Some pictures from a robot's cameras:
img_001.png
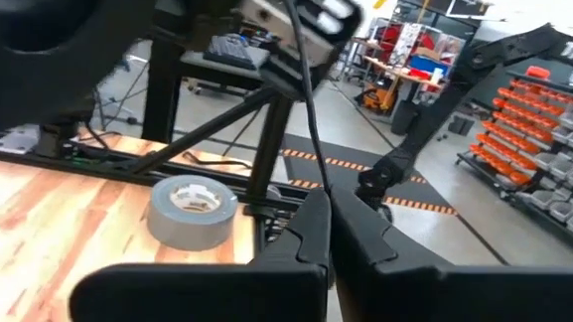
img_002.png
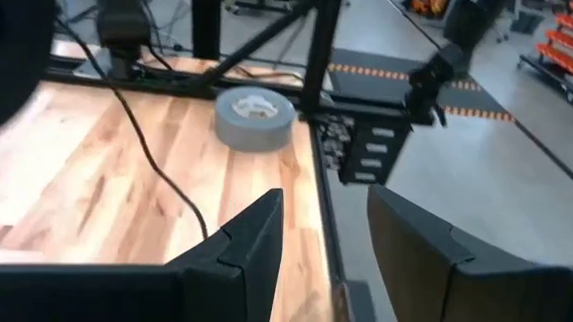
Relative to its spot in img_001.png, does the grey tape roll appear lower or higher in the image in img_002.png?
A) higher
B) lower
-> A
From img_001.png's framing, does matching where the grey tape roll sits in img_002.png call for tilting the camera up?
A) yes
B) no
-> B
